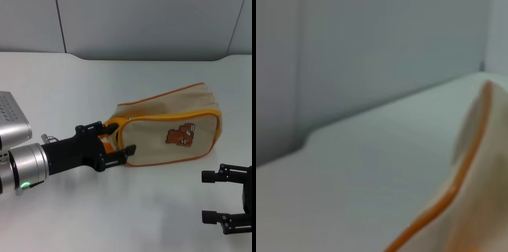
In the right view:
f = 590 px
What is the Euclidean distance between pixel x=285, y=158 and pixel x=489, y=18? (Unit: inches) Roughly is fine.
18 inches.
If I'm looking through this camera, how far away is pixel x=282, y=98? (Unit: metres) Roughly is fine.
0.54 metres.
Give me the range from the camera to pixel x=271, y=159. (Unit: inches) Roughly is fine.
21 inches.
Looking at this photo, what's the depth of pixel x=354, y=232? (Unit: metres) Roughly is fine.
0.40 metres.
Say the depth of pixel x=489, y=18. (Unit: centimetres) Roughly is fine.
86 centimetres.
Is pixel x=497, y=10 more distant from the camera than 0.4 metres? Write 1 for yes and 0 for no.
1
